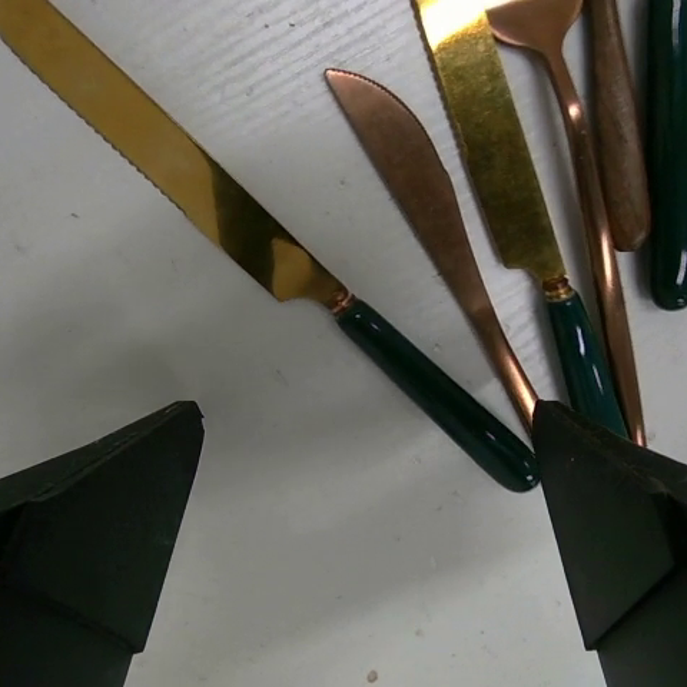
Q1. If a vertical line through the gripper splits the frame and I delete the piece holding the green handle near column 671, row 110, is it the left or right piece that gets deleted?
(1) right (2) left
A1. 1

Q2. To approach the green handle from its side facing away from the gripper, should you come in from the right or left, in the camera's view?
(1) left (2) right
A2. 2

